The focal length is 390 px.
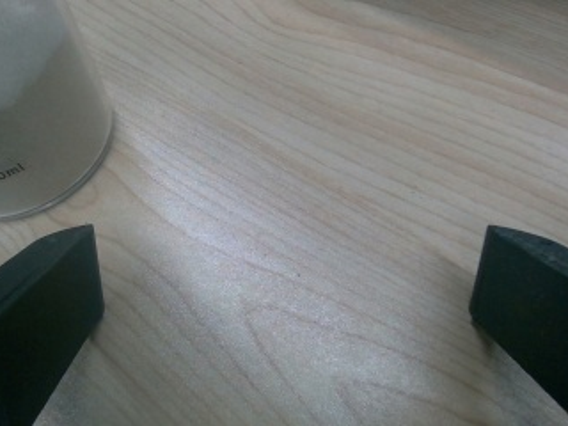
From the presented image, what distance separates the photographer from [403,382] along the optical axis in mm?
81

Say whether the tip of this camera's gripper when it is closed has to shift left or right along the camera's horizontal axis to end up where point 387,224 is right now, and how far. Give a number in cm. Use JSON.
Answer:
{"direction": "right", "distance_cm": 2.6}

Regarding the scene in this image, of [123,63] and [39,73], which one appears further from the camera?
[123,63]

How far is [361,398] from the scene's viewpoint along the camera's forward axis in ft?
0.257

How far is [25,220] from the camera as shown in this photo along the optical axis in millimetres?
91

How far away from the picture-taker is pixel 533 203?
0.105 meters

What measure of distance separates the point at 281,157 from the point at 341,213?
0.023m

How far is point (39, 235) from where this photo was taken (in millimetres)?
90

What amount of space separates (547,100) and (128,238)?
128 mm

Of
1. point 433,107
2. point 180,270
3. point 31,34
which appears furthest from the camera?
point 433,107

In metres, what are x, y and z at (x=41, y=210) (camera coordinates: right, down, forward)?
(-0.061, -0.001, 0.092)

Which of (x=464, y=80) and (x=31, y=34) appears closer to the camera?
(x=31, y=34)

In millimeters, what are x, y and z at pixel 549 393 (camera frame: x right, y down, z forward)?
(42, 29, 65)

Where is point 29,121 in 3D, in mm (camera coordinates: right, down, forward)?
(-51, -18, 73)

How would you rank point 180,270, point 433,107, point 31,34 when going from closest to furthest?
point 31,34, point 180,270, point 433,107

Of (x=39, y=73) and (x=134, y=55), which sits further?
(x=134, y=55)

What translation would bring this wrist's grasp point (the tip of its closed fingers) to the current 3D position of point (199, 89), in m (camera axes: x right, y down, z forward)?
(-0.025, -0.044, 0.003)

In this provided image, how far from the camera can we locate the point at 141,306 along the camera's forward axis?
8.3cm

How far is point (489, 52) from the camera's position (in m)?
0.132

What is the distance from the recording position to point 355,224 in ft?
0.320

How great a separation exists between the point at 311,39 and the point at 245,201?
0.066m

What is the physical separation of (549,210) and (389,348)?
5.8 cm

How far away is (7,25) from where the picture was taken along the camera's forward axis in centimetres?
6.2

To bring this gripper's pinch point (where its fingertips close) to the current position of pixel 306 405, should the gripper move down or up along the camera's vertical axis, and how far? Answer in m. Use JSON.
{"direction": "down", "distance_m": 0.032}

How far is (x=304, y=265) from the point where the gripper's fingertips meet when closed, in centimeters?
2.3

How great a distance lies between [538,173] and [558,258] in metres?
0.052
